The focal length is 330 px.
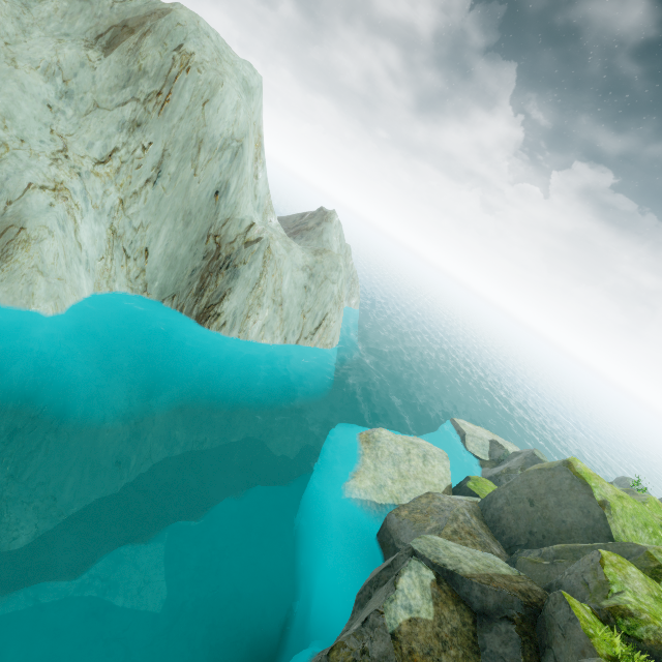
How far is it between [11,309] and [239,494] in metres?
12.9

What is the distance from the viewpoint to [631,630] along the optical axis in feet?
22.2

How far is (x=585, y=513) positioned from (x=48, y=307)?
906 inches

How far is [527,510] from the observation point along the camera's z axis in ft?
44.8

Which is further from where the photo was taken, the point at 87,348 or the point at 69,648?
the point at 87,348

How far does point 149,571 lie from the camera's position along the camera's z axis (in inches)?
469

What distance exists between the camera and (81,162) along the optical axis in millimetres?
15430

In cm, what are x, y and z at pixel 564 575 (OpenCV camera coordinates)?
(598, 628, 849)

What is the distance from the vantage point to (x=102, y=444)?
16406mm

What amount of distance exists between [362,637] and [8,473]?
56.0 ft

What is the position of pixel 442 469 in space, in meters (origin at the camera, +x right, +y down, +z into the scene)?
(6.39, 7.94, 19.03)

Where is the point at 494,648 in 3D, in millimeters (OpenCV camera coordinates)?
(3531, 6828, 7129)

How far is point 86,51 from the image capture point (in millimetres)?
15672

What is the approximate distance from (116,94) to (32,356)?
13.1m

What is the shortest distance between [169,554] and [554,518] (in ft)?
49.0

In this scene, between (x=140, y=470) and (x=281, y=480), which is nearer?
(x=140, y=470)

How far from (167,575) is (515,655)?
11343 mm

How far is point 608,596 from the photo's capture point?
24.2 feet

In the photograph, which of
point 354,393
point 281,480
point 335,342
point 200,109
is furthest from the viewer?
point 354,393

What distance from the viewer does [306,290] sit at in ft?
78.4

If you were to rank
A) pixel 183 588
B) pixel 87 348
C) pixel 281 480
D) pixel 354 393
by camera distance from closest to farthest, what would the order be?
pixel 183 588
pixel 87 348
pixel 281 480
pixel 354 393

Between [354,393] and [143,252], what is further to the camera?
[354,393]

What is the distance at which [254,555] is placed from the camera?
14320 mm
